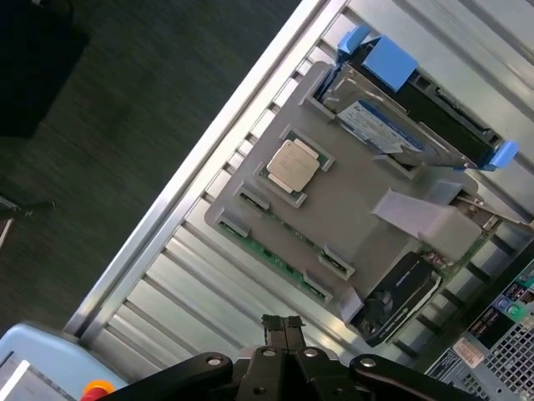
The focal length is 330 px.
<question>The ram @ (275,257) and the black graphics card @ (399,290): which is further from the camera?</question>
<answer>the ram</answer>
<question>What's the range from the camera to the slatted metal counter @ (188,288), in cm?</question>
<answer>38cm</answer>
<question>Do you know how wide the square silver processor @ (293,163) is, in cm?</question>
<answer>4cm</answer>
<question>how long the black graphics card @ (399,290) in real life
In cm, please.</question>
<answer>9cm</answer>
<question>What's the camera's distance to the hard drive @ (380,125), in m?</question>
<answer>0.25m</answer>
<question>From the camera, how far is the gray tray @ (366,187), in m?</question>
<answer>0.35m</answer>
